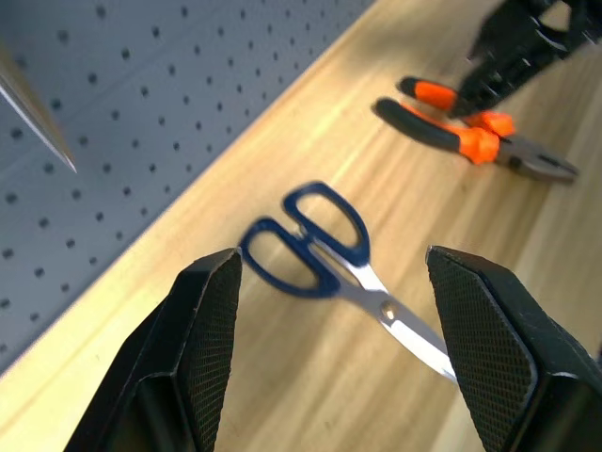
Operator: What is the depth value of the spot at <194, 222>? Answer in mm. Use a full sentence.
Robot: The range from the camera to the spot at <194, 222> is 280 mm.
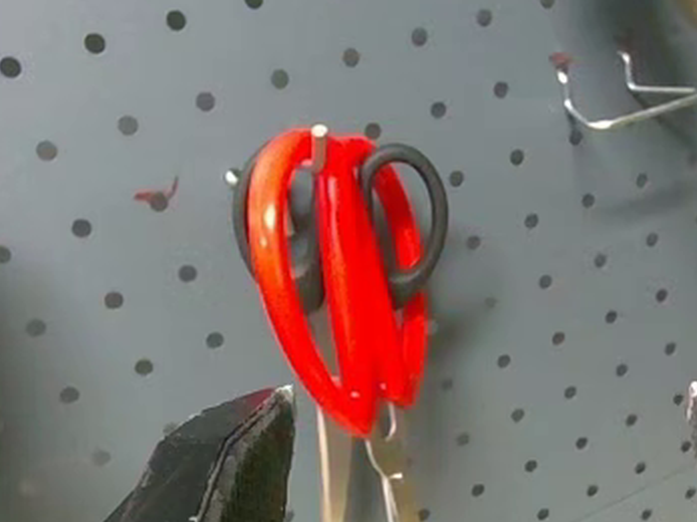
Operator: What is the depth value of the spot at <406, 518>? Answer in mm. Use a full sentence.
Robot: The range from the camera to the spot at <406, 518> is 232 mm.
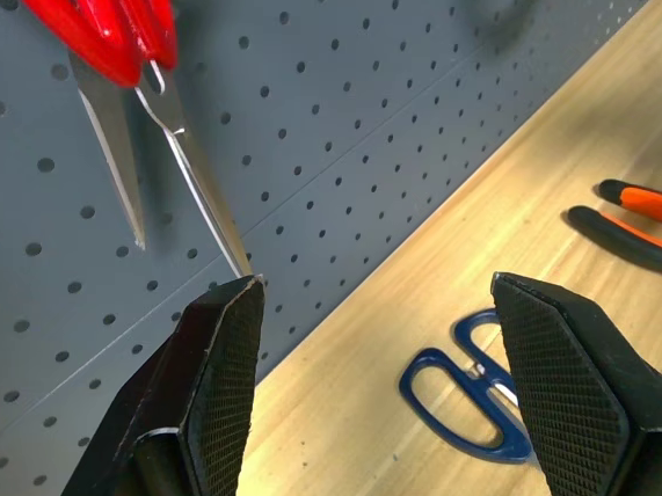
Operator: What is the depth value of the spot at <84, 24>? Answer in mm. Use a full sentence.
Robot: The range from the camera to the spot at <84, 24> is 102 mm.
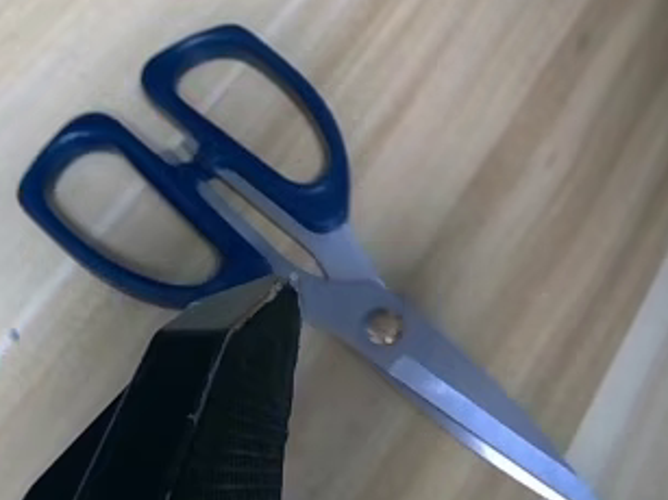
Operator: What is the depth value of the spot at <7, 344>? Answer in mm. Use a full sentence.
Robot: The range from the camera to the spot at <7, 344> is 230 mm.
